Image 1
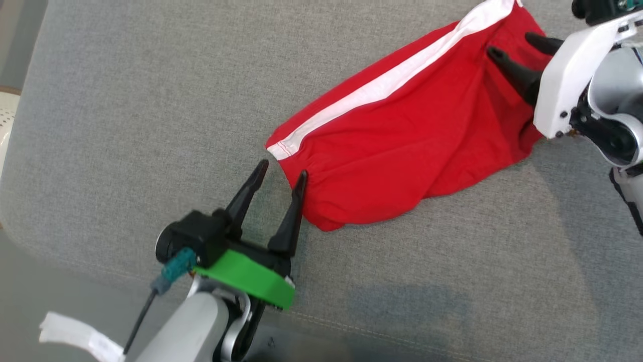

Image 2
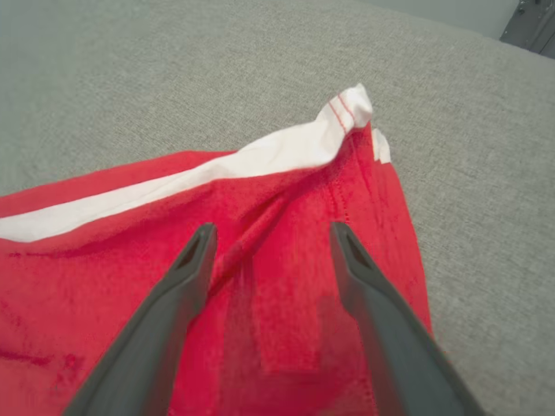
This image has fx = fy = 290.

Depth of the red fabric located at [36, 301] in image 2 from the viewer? I'd say 143 millimetres.
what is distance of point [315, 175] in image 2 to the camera Estimated at 158 millimetres.
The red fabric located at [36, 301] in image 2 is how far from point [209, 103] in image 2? It's about 157 millimetres.
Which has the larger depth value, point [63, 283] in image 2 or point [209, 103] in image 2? Farther: point [209, 103] in image 2
